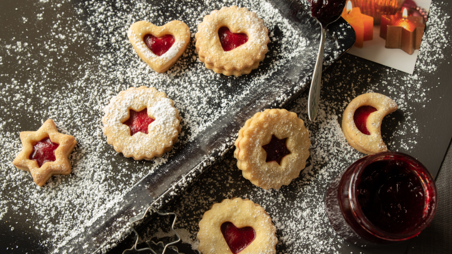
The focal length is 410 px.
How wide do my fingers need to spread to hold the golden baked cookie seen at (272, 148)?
roughly 61 mm
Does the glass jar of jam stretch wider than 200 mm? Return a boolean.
false
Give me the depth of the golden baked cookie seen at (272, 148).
roughly 309 mm
